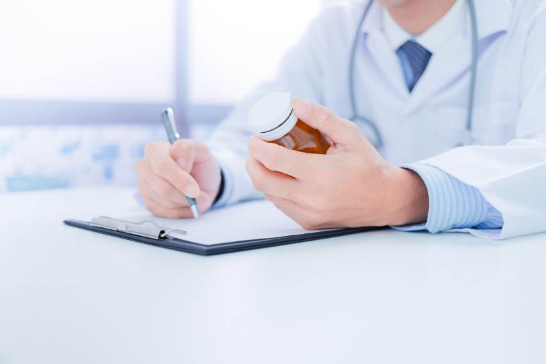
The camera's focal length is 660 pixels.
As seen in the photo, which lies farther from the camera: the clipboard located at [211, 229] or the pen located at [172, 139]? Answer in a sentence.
Comparing the clipboard located at [211, 229] with the pen located at [172, 139], the object at greater depth is the pen.
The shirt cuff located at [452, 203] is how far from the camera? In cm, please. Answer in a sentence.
The camera sees the shirt cuff located at [452, 203] at a depth of 69.8 cm.
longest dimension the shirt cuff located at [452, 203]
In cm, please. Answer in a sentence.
Judging from the image, the shirt cuff located at [452, 203] is about 12.5 cm long.
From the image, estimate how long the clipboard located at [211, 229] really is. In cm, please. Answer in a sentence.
At its longest, the clipboard located at [211, 229] measures roughly 33.9 cm.
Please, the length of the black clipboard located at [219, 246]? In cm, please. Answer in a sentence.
At full length, the black clipboard located at [219, 246] measures close to 31.7 cm.
